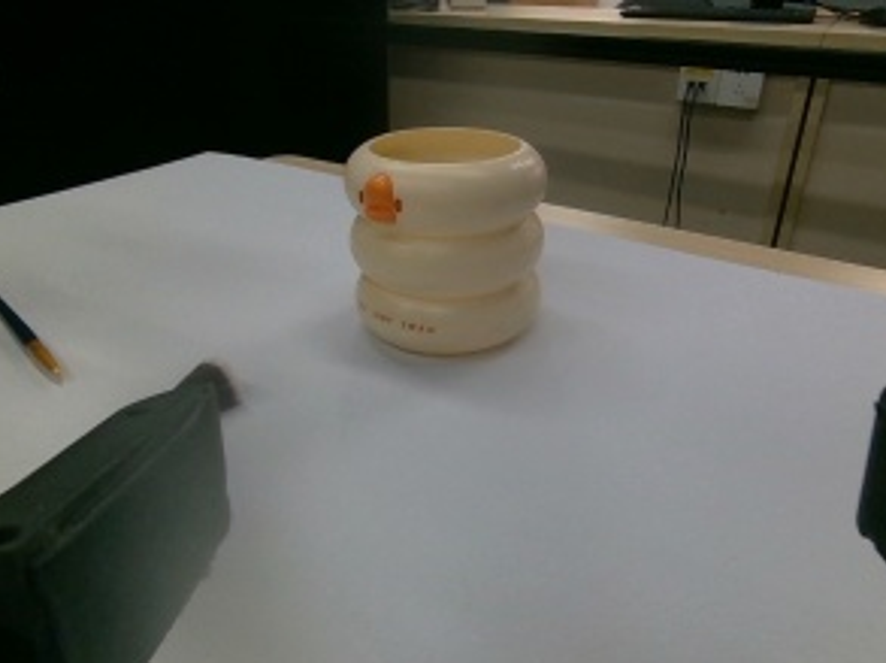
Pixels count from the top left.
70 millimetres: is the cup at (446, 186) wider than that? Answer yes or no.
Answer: yes
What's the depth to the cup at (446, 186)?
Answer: Close to 296 millimetres.
